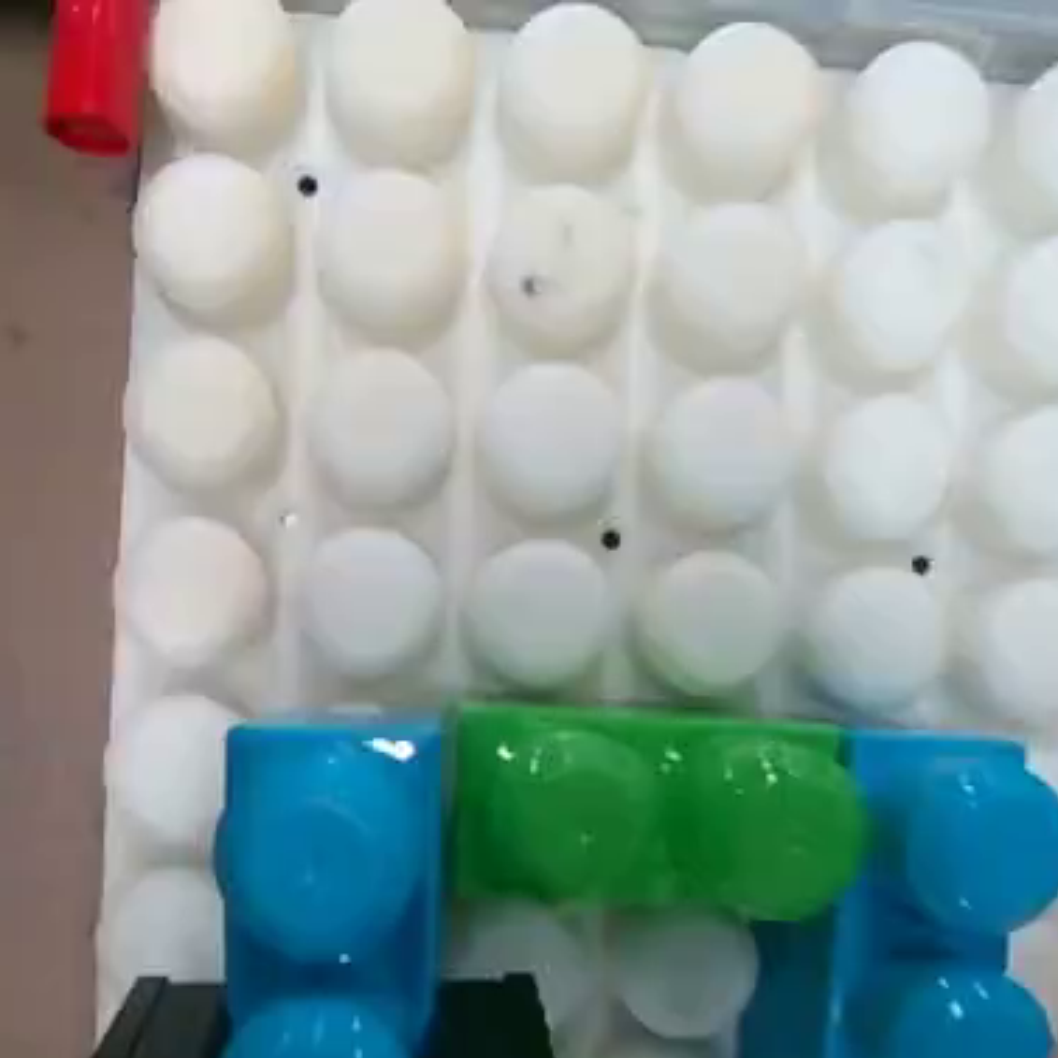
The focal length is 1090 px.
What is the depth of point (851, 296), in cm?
19.5
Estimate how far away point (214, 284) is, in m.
0.188
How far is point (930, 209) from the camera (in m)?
0.199
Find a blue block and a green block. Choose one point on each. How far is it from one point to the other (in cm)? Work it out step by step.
Blue block: at (891, 1039), depth ≈ 16.6 cm
Green block: at (593, 806), depth ≈ 15.7 cm
Difference in the image plane ≈ 6.0 cm
Depth difference = 16.6 - 15.7 = 0.9 cm
Distance = sqrt(difference in the image plane^2 + depth difference^2) = sqrt(6.0^2 + 0.9^2) = 6.1 cm
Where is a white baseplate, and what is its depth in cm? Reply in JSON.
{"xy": [655, 442], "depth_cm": 19.7}
